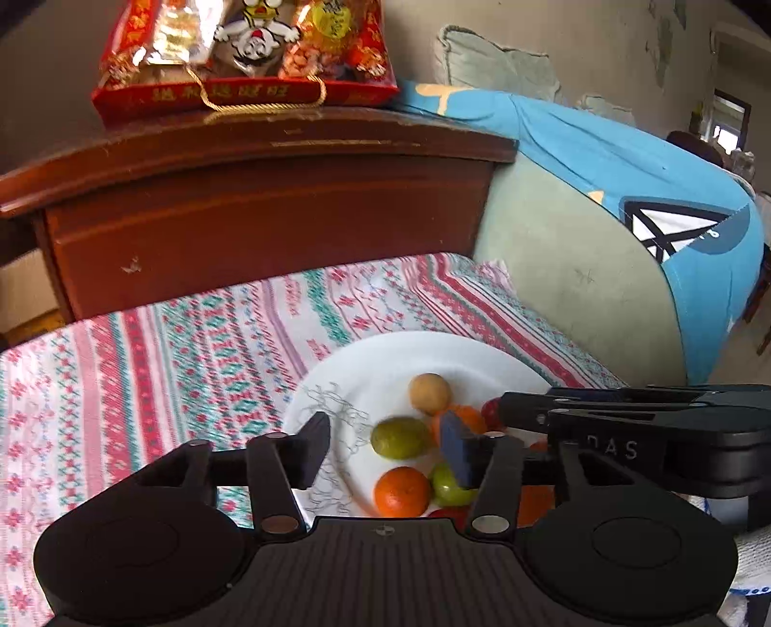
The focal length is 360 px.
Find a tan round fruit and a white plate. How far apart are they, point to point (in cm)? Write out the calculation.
Tan round fruit: pixel (430, 393), depth ≈ 22.6 cm
White plate: pixel (385, 351), depth ≈ 27.5 cm
Gap across the image ≈ 3.7 cm
Depth gap = 27.5 - 22.6 = 4.9 cm
Total distance = √(gap across the image² + depth gap²) = √(3.7² + 4.9²) = 6.1 cm
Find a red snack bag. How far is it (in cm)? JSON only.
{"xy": [240, 48], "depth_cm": 29.4}
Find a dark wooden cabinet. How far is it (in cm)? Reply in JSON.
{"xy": [265, 217], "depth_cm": 26.2}
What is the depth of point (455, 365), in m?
0.279
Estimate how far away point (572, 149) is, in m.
0.302
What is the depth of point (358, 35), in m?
0.351
